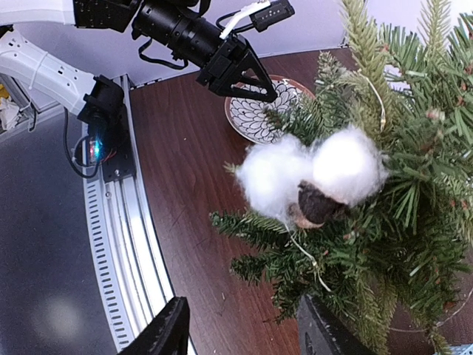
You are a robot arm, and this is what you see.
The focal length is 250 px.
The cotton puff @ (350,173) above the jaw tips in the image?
Yes.
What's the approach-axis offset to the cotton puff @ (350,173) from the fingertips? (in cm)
For the fingertips to be even with the cotton puff @ (350,173), the arm must advance 1.7 centimeters.
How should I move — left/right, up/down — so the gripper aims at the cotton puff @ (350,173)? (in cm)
Lining up the fingers on the cotton puff @ (350,173) means moving them 3.9 centimeters right and 5.3 centimeters up.
